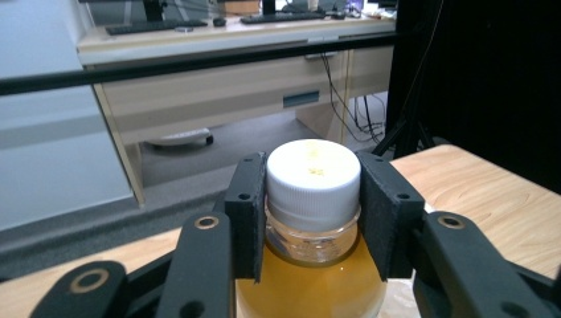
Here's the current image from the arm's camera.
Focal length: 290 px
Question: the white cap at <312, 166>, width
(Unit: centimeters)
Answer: 2.7 cm

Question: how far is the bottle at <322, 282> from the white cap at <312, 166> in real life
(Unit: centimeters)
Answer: 3.3 cm

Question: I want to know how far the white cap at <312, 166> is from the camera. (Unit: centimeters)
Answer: 8.7 cm

